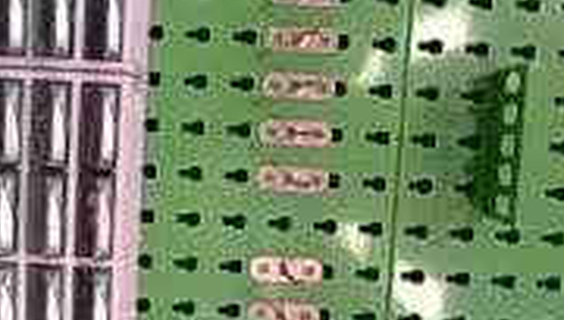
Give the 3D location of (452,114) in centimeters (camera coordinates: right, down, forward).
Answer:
(17.9, -4.8, 75.9)

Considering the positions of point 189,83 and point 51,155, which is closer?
point 51,155

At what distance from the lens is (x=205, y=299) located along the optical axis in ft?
2.417

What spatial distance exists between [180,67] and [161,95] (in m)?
0.036

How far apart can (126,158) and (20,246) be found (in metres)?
0.122

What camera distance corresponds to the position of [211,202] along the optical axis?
0.733m

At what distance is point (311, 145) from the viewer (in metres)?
0.743

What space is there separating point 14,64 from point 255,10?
0.275m

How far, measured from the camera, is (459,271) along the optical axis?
76.5cm

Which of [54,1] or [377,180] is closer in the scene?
[54,1]

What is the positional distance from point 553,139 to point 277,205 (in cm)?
30.2

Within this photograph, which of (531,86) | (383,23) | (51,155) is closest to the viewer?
(51,155)

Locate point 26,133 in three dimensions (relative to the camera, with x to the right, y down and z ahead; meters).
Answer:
(-0.220, -0.023, 0.559)

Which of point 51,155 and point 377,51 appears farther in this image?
point 377,51

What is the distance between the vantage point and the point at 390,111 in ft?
2.467

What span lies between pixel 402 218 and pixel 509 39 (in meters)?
0.221

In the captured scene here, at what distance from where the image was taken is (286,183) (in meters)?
0.741

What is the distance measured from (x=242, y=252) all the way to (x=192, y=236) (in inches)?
2.25

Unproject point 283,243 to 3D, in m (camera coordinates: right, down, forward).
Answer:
(-0.001, 0.091, 0.743)

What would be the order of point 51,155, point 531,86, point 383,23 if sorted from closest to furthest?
point 51,155 → point 531,86 → point 383,23

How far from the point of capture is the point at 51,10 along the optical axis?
56.6cm

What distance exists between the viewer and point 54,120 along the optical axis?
1.853ft

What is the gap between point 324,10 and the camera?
74.0 cm
